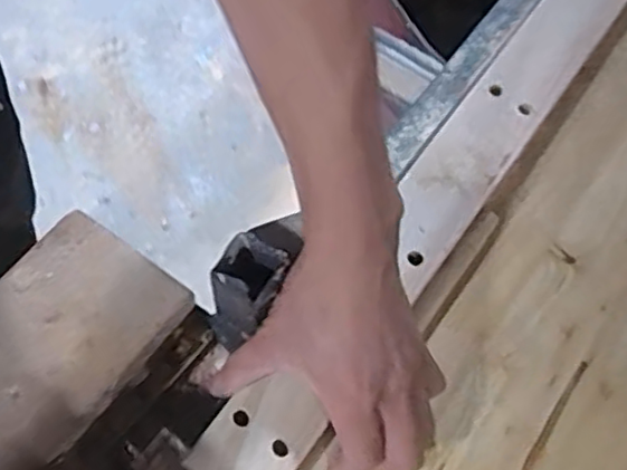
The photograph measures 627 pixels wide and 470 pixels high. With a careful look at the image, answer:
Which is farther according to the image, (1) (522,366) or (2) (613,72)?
(2) (613,72)

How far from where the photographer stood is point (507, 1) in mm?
631

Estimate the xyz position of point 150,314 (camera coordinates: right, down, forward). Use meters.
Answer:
(-0.094, 0.045, 0.396)

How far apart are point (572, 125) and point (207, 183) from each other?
2.771ft

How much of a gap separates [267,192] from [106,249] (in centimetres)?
90.2

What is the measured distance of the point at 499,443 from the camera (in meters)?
0.43

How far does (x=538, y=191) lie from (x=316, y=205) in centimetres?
23.4

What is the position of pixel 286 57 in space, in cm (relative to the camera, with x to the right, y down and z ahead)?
(-1.4, -8.1, 33.1)

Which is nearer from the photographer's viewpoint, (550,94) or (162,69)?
(550,94)

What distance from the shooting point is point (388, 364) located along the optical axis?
0.36m

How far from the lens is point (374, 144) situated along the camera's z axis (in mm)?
355

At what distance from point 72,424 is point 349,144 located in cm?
20.3

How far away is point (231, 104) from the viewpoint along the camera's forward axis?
140.9 cm

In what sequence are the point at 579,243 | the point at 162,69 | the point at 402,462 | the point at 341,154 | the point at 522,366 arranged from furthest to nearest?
the point at 162,69 → the point at 579,243 → the point at 522,366 → the point at 402,462 → the point at 341,154

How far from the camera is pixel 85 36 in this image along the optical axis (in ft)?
4.68

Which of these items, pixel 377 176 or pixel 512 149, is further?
pixel 512 149

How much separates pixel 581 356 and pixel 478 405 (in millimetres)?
79

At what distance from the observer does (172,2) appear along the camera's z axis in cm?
147.9

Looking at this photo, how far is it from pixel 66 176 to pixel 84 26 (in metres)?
0.38

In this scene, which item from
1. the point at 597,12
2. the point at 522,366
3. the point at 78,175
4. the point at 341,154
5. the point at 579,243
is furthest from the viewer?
the point at 78,175

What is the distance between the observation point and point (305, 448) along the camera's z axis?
0.38 m

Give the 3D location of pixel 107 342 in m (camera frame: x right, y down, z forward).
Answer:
(-0.116, 0.060, 0.385)

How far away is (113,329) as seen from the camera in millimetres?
390
